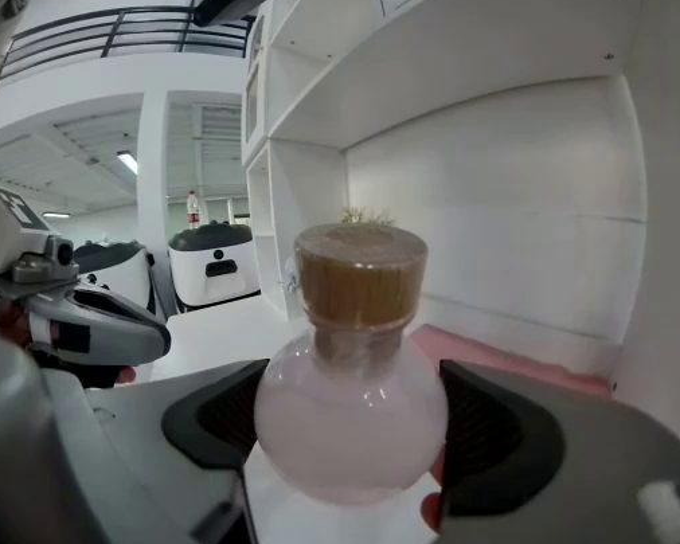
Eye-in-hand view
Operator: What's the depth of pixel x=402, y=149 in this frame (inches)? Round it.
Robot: about 19 inches
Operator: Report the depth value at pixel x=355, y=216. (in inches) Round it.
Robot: about 26 inches
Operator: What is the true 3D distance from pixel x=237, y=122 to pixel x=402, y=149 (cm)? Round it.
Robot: about 319 centimeters
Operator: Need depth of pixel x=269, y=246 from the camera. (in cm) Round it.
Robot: about 85 centimeters
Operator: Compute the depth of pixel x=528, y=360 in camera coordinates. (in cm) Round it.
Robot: about 29 centimeters
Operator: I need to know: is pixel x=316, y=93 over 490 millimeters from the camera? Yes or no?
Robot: no
